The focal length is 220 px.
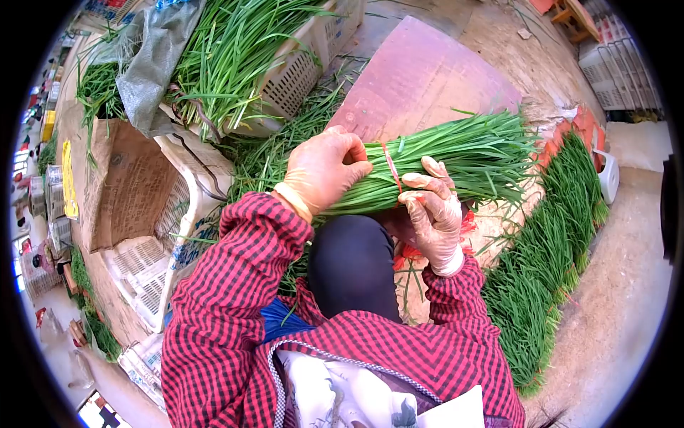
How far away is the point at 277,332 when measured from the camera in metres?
0.332

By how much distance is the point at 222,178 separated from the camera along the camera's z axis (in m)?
0.528

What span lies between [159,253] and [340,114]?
1048mm

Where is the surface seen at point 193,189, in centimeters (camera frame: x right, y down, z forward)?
(-31.4, -4.1, 37.5)

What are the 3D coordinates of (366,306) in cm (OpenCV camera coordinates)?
(3.0, 13.3, 28.0)

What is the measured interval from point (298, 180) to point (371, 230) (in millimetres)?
120

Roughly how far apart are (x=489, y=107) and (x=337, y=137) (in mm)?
351

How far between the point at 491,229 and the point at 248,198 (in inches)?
32.01

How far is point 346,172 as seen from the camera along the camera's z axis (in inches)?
10.21

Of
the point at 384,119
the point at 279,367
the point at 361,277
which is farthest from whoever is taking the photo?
the point at 384,119

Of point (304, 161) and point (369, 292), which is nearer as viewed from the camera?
point (304, 161)

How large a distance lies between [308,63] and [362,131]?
282mm

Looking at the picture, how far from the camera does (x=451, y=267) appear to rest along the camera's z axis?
0.290 m

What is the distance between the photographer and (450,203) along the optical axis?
0.272m

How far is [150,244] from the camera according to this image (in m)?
0.743

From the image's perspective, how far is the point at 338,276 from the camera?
0.268 meters

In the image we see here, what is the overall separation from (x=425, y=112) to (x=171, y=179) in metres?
0.992

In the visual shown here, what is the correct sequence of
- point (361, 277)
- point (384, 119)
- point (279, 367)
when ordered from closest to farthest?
point (279, 367) < point (361, 277) < point (384, 119)

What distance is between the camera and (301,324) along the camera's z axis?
0.346 metres

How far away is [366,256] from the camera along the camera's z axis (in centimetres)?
27.1

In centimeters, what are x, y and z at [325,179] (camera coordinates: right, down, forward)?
(-2.1, -3.2, 23.9)

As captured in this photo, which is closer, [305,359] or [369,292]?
[305,359]
